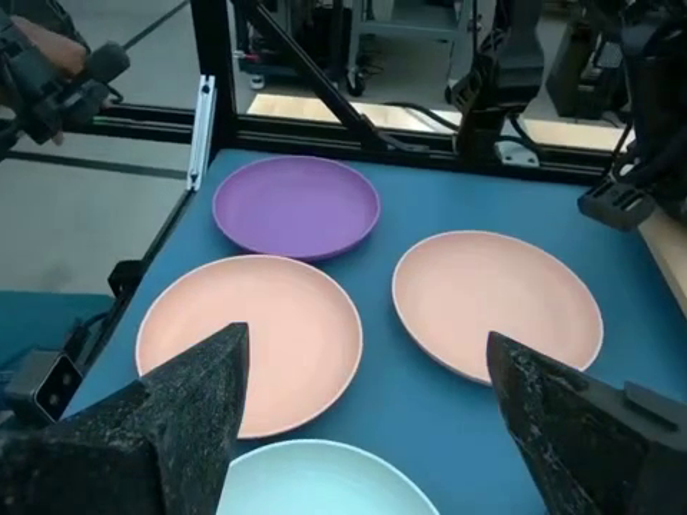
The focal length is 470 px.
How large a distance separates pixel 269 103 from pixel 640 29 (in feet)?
1.730

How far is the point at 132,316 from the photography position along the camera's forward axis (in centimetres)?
43.0

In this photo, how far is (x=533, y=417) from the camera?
0.288 feet

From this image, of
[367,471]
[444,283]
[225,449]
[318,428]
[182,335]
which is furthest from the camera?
[444,283]

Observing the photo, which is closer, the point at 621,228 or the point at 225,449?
the point at 225,449

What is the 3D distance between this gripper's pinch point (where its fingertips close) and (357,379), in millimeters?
303

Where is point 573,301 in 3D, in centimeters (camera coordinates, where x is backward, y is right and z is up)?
(-45.8, 22.1, -4.2)

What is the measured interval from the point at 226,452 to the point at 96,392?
13.45 inches

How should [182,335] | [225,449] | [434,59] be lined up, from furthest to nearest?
[434,59], [182,335], [225,449]

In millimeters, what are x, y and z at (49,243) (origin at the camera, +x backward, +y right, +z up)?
(-1718, -1140, 53)

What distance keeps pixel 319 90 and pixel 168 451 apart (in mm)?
583

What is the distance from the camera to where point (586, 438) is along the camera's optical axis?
0.241ft

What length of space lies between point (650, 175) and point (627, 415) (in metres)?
0.416

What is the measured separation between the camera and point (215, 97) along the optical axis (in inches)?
23.77

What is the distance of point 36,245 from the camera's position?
1.708 m

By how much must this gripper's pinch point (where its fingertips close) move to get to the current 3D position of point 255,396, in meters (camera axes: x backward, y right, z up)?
(-0.264, -0.077, -0.095)

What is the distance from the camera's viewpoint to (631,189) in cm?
41.6

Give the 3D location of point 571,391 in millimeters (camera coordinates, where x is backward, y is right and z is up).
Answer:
(-77, 37, -22)

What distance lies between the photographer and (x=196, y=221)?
538 millimetres

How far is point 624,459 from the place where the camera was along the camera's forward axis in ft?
0.216

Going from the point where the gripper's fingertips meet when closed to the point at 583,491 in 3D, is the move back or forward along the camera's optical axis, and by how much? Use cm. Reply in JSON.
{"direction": "back", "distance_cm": 3.5}

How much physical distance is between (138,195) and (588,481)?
2141 millimetres

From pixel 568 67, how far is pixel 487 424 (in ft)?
8.936

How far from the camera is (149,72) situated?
2809 mm

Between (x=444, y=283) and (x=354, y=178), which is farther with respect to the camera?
(x=354, y=178)

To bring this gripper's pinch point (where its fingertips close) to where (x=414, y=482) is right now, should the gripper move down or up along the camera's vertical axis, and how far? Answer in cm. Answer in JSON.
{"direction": "down", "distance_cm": 14.6}

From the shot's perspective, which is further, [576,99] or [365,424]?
[576,99]
